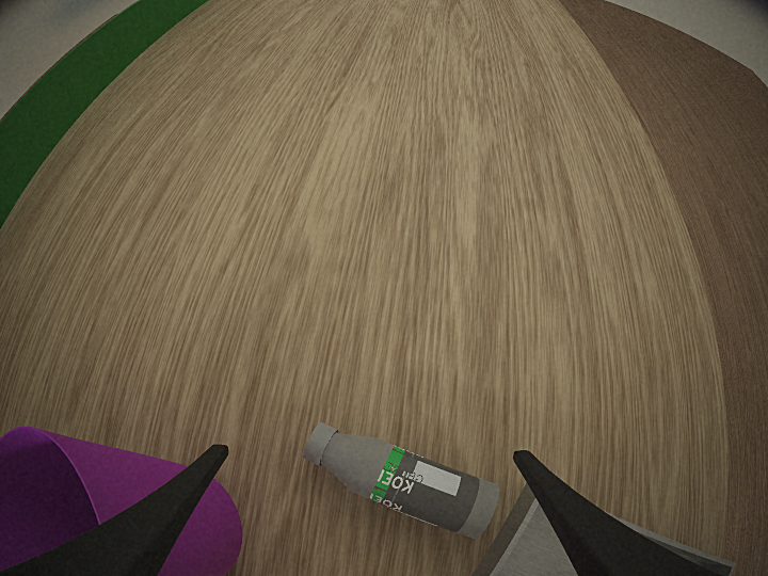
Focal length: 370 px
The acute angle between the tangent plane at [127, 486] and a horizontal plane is 90 deg.
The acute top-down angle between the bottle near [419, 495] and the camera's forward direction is 64 deg.
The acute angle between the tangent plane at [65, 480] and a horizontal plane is 88 deg.
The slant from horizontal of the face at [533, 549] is 0 deg.
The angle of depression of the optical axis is 62 deg.
